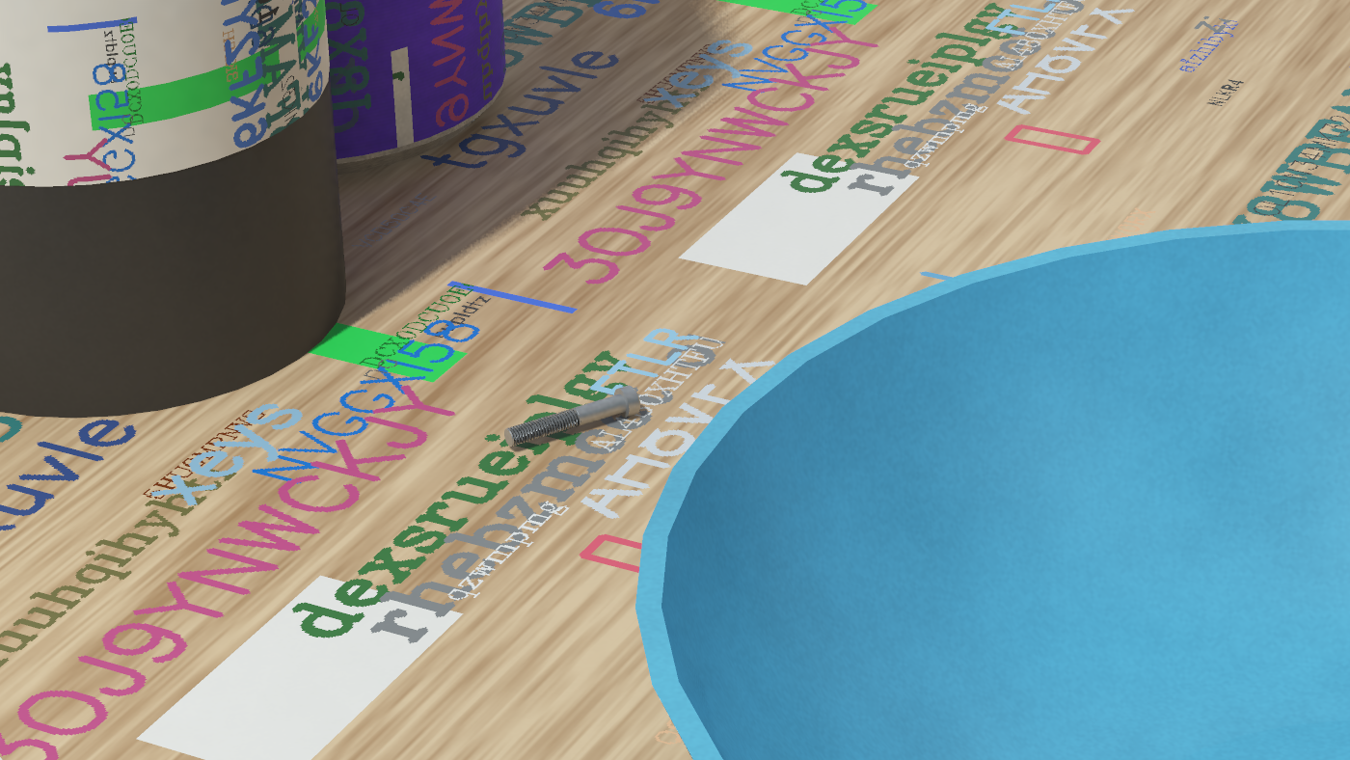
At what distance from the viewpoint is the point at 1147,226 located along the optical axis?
0.601 metres

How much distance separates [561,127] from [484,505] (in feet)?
0.438

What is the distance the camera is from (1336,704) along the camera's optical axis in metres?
0.466

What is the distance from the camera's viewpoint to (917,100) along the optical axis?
2.127 ft

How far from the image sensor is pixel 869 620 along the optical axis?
0.453 meters

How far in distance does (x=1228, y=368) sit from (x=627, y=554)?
91 mm

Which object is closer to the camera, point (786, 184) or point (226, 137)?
point (226, 137)

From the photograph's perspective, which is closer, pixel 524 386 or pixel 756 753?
pixel 756 753

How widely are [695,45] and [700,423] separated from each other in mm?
146

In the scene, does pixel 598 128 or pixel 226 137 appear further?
pixel 598 128

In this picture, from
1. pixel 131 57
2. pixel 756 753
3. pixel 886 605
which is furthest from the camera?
pixel 131 57

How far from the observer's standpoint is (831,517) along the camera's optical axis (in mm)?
455

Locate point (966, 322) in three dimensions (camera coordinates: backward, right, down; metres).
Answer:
(-0.474, 0.039, -0.008)

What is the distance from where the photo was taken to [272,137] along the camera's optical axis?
0.547 m

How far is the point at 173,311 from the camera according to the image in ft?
1.793

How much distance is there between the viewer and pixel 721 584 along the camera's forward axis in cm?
43.0

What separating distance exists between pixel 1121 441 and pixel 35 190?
16.9 cm

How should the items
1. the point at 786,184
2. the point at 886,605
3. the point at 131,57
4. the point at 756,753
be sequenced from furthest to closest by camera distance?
the point at 786,184 → the point at 131,57 → the point at 886,605 → the point at 756,753

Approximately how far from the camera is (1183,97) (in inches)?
25.46

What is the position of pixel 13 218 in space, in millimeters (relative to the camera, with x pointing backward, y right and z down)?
(-536, -100, -24)

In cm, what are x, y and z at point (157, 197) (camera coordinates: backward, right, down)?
(-53.7, -7.8, -2.8)

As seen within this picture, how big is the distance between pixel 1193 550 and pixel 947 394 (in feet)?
0.133
